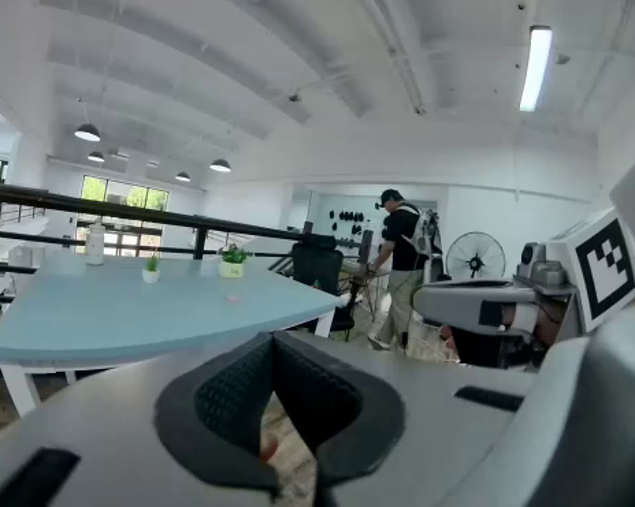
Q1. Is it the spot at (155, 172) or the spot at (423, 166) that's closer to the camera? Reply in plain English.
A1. The spot at (423, 166), it seems.

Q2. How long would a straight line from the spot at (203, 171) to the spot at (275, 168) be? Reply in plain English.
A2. I'd say 2.80 meters.

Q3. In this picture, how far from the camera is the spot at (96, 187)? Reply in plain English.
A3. The spot at (96, 187) sits about 3.62 meters away.

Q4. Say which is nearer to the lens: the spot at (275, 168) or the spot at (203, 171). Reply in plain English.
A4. I'd say the spot at (275, 168).

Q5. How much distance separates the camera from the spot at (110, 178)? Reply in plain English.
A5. The depth is 3.82 meters.

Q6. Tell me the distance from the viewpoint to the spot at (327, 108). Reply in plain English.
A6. Somewhere near 3.80 meters.

